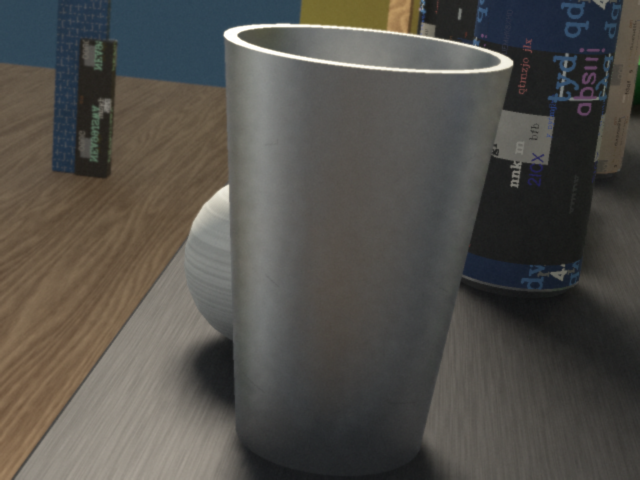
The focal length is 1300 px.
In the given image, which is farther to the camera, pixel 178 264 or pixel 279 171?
pixel 178 264

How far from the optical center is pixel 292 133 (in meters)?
0.31

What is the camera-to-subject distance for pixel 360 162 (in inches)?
11.96

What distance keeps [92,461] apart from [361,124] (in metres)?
0.11

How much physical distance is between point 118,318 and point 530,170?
2168mm

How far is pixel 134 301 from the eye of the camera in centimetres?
268.9

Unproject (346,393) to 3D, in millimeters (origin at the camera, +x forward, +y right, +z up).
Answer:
(327, 7, -39)

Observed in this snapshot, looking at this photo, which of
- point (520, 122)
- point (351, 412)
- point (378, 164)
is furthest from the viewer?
point (520, 122)

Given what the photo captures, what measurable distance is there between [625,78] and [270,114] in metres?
0.43

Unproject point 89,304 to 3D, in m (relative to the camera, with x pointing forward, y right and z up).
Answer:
(2.646, -0.470, -0.132)

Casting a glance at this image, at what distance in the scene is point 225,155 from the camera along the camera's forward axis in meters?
4.07

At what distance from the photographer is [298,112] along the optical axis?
304mm

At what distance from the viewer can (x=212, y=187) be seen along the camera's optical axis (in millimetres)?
3664

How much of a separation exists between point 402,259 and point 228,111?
5.8 centimetres

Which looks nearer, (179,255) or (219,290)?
(219,290)

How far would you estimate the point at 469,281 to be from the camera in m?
0.50

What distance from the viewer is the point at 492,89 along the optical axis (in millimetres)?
313
